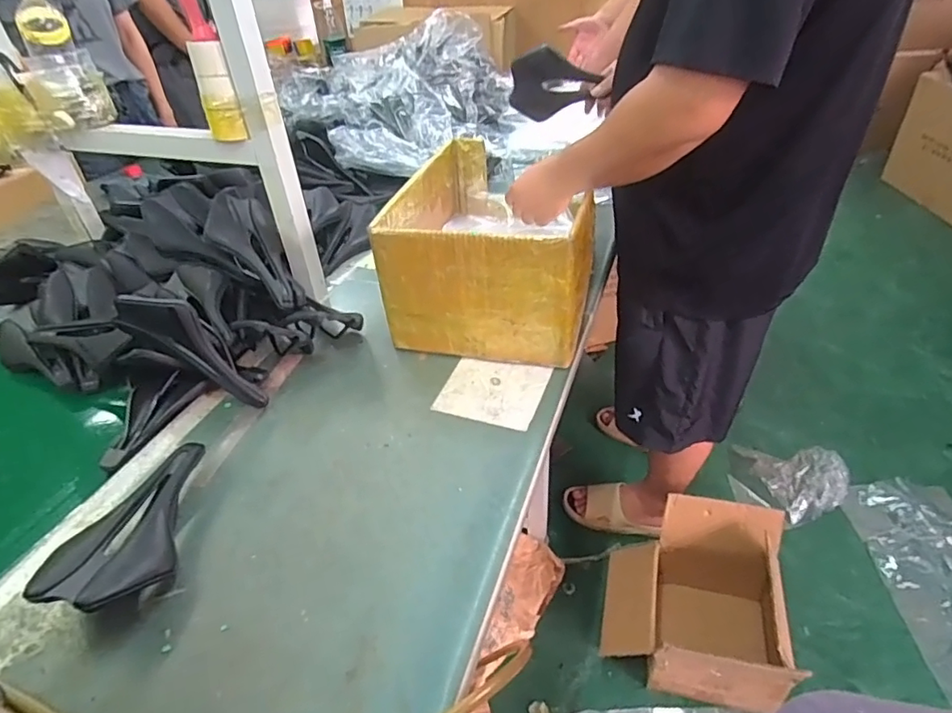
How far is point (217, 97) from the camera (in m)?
0.816
